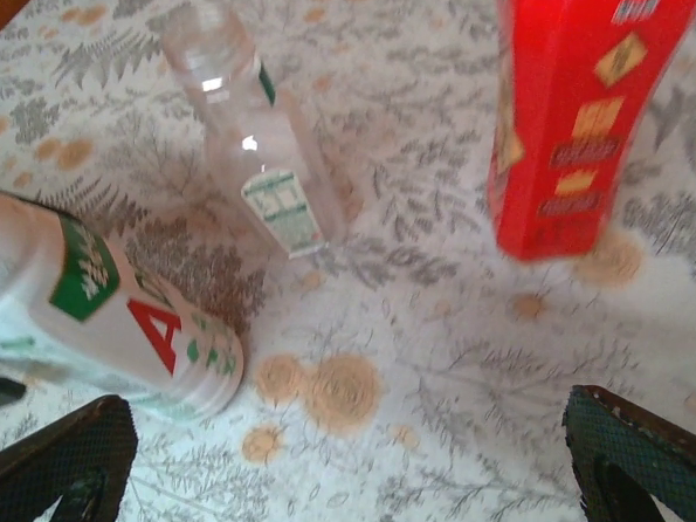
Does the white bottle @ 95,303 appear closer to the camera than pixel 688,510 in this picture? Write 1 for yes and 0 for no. 0
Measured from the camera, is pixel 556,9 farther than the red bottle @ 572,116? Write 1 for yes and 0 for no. 0
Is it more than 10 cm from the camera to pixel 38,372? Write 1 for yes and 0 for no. 1
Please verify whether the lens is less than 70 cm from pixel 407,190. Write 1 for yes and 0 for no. 1
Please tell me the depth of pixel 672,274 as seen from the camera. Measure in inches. 10.1 in
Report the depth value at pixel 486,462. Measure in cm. 23.2 cm
